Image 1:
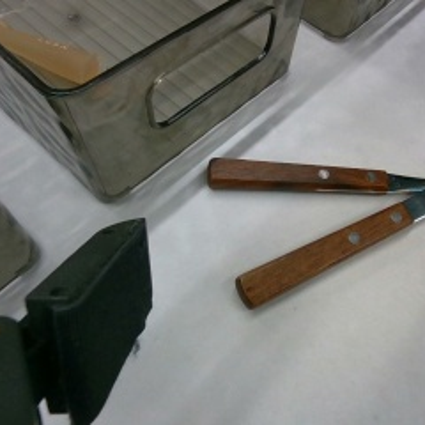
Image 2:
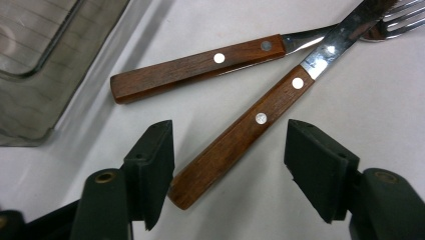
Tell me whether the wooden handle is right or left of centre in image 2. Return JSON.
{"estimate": "left"}

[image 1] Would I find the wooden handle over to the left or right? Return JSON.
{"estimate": "right"}

